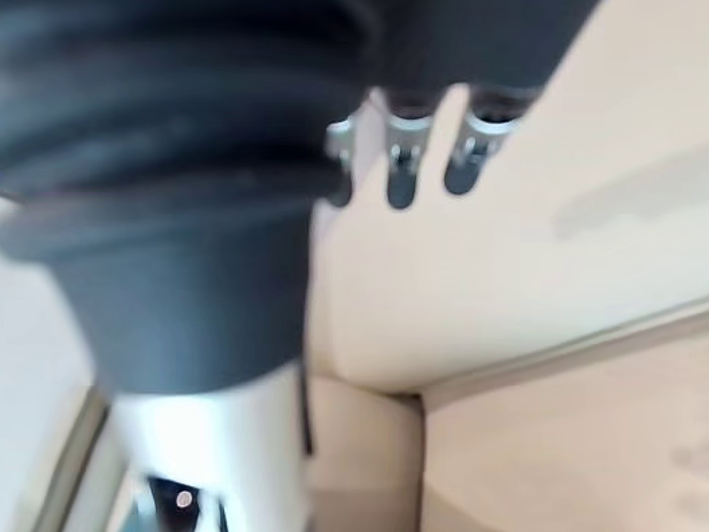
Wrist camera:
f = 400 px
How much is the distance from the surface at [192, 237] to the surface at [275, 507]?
Around 3.7 inches

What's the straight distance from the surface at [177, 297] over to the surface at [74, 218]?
Around 0.8 inches

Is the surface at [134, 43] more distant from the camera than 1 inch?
Yes

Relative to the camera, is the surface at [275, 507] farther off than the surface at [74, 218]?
Yes

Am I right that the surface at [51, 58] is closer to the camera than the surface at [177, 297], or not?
Yes

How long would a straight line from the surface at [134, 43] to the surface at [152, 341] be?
Around 2.0 inches

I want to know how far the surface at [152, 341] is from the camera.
Around 2.9 inches

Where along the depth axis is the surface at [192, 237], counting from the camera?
Around 2.5 inches

